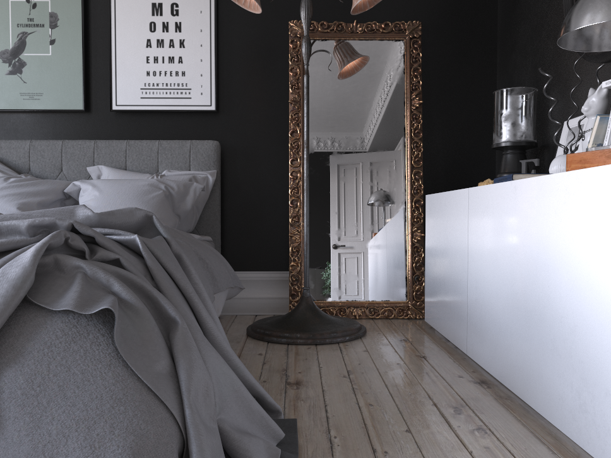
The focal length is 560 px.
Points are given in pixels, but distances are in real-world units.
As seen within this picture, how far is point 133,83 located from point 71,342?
3.10 m

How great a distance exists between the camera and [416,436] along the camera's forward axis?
188 centimetres

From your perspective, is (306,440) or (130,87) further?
(130,87)

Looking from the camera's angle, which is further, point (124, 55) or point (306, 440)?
point (124, 55)

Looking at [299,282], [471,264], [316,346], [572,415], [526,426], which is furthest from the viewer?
[299,282]

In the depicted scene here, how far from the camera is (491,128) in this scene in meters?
4.24

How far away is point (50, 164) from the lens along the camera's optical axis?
4.02 meters

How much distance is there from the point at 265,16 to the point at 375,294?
2.23 meters

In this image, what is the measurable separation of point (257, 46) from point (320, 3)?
0.57m

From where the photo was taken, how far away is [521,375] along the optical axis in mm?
2128

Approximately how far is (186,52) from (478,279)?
9.00 feet

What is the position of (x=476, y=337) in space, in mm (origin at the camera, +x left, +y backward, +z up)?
(-815, -2652, -518)

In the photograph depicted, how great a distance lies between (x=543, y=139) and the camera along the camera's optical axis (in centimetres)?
344

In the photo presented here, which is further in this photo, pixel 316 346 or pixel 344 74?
pixel 344 74

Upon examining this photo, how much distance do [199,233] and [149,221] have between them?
6.63 ft

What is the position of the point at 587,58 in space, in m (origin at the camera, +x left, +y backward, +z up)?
(-1.43, -2.84, 0.86)

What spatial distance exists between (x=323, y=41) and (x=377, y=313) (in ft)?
6.72

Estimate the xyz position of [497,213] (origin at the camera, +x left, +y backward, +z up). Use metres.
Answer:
(-0.82, -2.39, 0.07)

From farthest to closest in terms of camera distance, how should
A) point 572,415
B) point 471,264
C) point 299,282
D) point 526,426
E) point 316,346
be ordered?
point 299,282 → point 316,346 → point 471,264 → point 526,426 → point 572,415

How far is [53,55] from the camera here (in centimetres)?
413

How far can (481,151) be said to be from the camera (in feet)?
13.9

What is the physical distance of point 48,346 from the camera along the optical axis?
1421mm

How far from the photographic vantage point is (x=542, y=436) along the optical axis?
1876 mm
